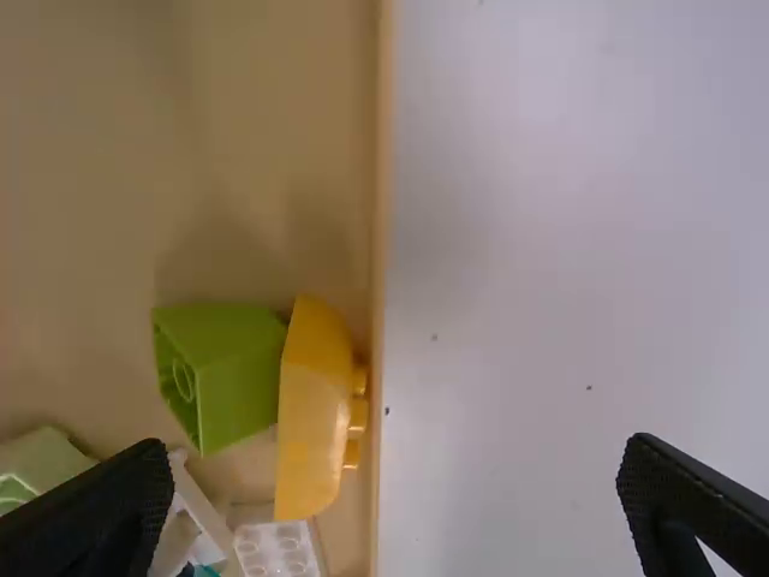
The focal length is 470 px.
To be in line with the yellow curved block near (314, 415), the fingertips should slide 22mm left.
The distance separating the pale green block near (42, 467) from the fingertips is 125mm.
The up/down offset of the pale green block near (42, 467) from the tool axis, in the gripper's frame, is 42mm down.
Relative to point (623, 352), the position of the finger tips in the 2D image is lower.
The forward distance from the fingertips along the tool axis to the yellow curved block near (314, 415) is 29mm.
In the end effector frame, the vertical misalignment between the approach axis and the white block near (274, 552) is 108mm down.
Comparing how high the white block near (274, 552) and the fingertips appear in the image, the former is lower.
